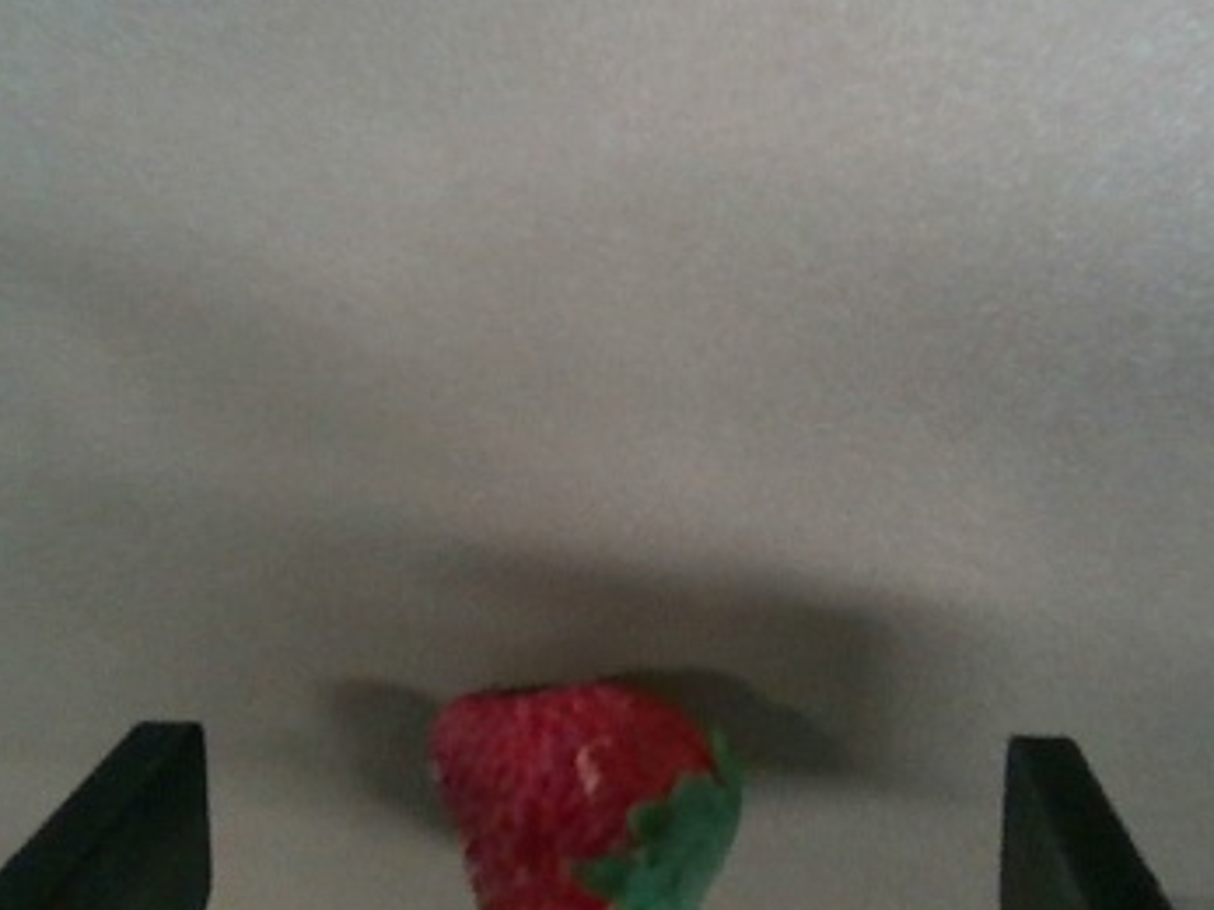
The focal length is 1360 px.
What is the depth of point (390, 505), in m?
0.156
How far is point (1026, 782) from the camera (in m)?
0.139
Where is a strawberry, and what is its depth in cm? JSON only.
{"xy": [593, 799], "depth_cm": 14.7}
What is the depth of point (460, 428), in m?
0.154
